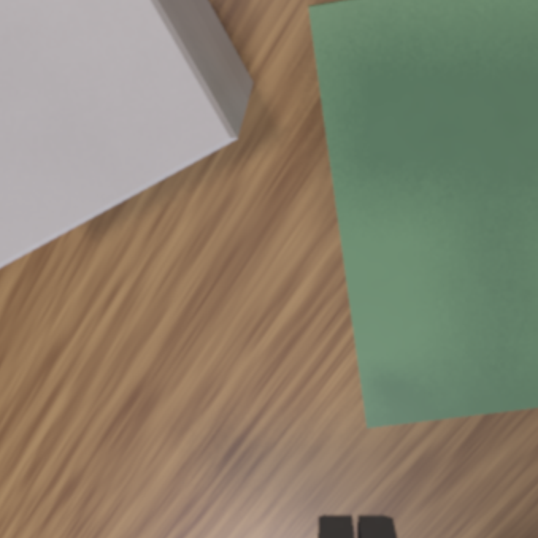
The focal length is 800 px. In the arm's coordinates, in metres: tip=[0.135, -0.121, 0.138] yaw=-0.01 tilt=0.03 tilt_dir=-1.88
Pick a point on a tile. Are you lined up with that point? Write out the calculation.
Tile: at (508, 194)
Spot straight below the gripper: (332, 278)
Gap right in the picture ≈ 0.040 m
Gap up in the picture ≈ 0.023 m
Picture right, in the arm's axes = (cos(yaw), sin(yaw)) = (cos(-0.01), sin(-0.01)) = (1.000, -0.010)
Picture up, in the arm's axes = (-sin(yaw), cos(yaw)) = (0.010, 1.000)
Move = gap right · picture right + gap up · picture up = 0.040 · (1.000, -0.010) + 0.023 · (0.010, 1.000) = (0.040, 0.023) m
Target = tip + move = (0.135, -0.121) + (0.040, 0.023) = (0.175, -0.098) m
Length of the move = √(0.040² + 0.023²) = 0.046 m
Lined up (within 0.02 m)? 0.046 ≥ 0.02, so no
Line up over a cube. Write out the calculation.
Cube: at (49, 100)
Spot straight below the gripper: (332, 278)
Gap right in the picture ≈ -0.050 m
Gap up in the picture ≈ 0.054 m
Picture right, in the arm's axes = (cos(yaw), sin(yaw)) = (cos(-0.01), sin(-0.01)) = (1.000, -0.010)
Picture up, in the arm's axes = (-sin(yaw), cos(yaw)) = (0.010, 1.000)
Move = gap right · picture right + gap up · picture up = -0.050 · (1.000, -0.010) + 0.054 · (0.010, 1.000) = (-0.049, 0.054) m
Target = tip + move = (0.135, -0.121) + (-0.049, 0.054) = (0.086, -0.067) m
Length of the move = √((-0.049)² + 0.054²) = 0.073 m
Lined up to begin with (within 0.02 m)? 0.073 ≥ 0.02, so no
